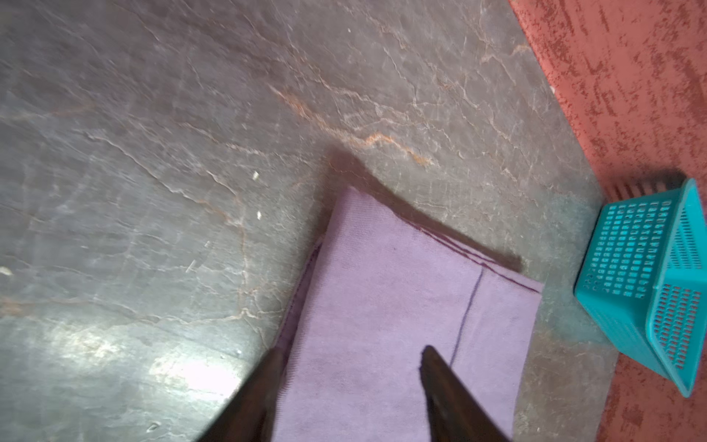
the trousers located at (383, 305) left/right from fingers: 0.029 meters right.
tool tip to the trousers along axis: 0.103 meters.
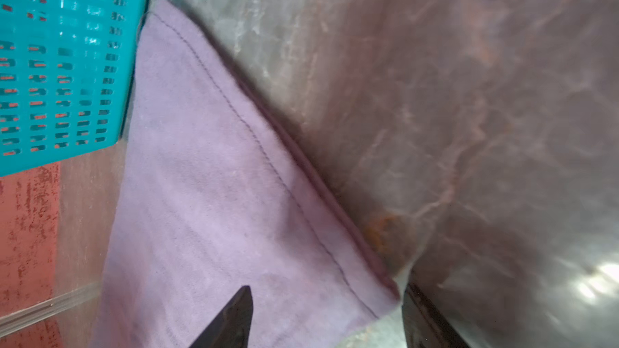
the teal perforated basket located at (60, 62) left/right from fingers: 0.191 meters left.
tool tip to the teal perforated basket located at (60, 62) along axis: 0.116 meters.
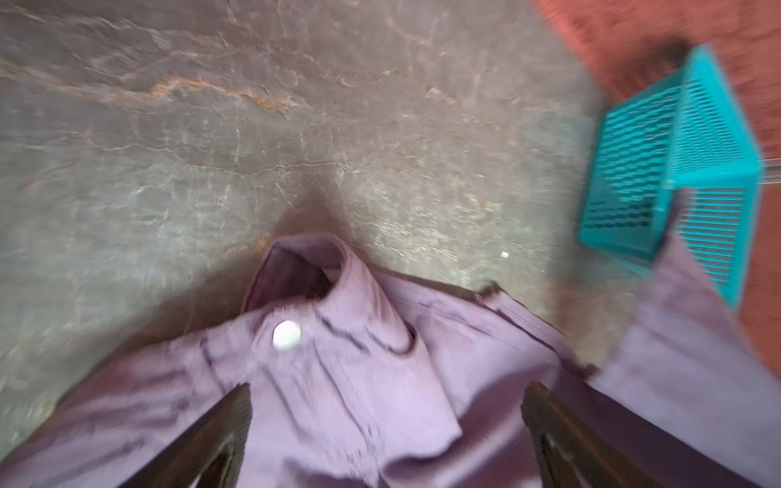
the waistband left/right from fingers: 0.071 meters left.
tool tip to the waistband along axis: 0.116 meters.
